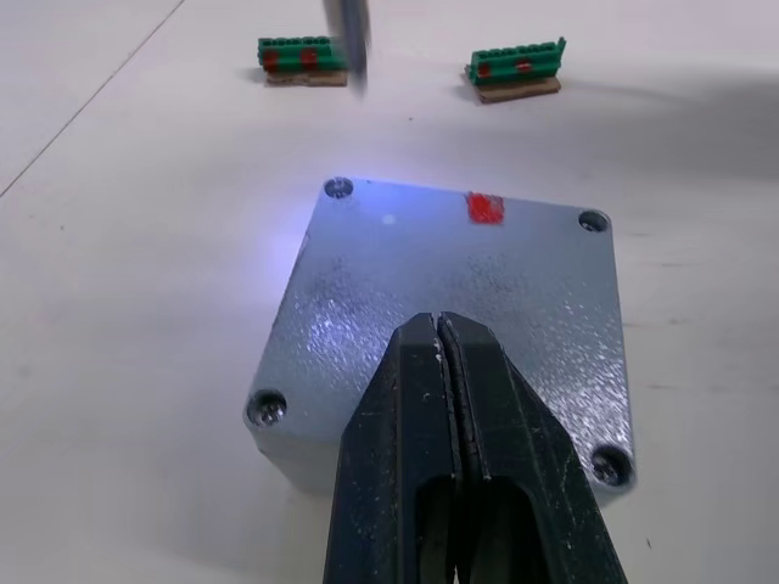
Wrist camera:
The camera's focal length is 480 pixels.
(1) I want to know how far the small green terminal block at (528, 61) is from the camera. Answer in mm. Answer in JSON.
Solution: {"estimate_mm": 227}
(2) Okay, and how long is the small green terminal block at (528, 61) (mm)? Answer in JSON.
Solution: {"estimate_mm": 46}
